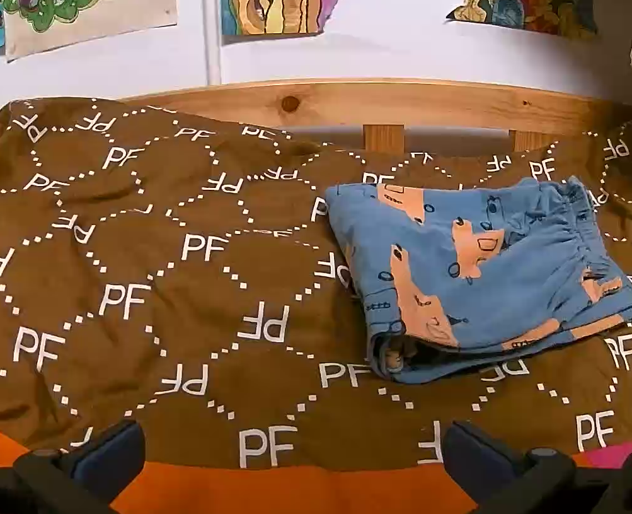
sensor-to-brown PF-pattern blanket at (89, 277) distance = 28.8 cm
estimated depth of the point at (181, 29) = 53.1 cm
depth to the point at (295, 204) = 42.5 cm
